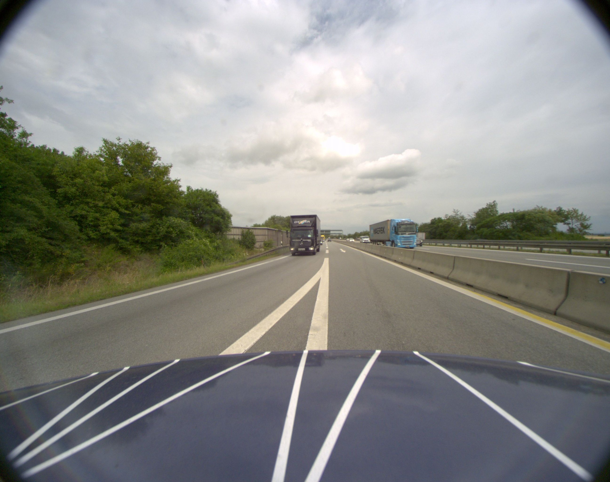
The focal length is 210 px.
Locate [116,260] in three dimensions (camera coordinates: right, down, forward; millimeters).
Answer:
(-10168, 940, 11495)

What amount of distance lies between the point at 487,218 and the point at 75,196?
81.1m

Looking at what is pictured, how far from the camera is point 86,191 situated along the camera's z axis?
11.0 metres

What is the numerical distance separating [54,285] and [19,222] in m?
2.57

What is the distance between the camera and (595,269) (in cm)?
935

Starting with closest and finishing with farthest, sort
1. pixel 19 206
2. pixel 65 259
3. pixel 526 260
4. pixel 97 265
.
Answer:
pixel 19 206 → pixel 65 259 → pixel 97 265 → pixel 526 260

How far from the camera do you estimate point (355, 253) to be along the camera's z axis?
21552mm

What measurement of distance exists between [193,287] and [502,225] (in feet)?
226

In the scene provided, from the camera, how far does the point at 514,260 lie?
1294cm

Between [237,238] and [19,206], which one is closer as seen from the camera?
[19,206]

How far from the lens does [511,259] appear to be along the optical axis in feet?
45.8

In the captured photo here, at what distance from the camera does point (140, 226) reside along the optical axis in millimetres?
12526

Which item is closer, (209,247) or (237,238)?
(209,247)

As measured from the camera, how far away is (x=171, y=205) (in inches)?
554

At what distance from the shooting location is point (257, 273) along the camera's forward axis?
34.7 ft

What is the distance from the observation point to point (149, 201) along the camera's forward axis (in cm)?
1370

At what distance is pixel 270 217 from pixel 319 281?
6141 centimetres

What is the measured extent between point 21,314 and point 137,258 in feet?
26.0

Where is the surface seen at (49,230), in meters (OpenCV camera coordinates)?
(-10.81, -0.53, 9.02)

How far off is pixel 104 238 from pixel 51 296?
16.8 ft

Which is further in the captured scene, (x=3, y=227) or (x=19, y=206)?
(x=19, y=206)

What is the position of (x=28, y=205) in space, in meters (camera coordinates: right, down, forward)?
(-11.20, -1.52, 8.64)

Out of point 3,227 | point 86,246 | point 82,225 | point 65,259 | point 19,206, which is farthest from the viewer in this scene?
point 82,225
